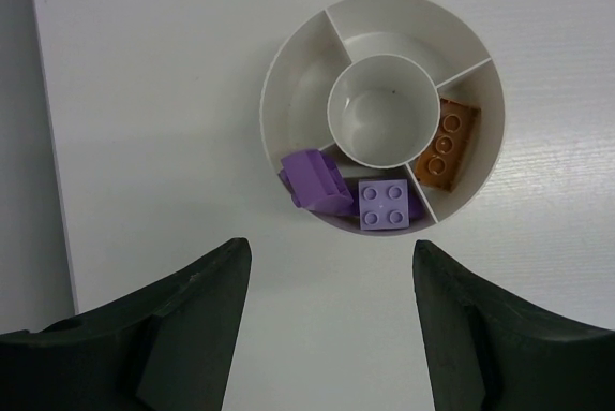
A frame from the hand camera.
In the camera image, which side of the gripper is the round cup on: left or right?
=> right
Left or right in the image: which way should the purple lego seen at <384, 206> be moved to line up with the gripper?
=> left
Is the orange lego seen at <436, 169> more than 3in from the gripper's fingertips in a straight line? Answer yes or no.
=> yes
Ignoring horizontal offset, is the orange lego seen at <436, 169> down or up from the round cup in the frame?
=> down
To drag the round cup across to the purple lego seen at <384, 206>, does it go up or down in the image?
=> down
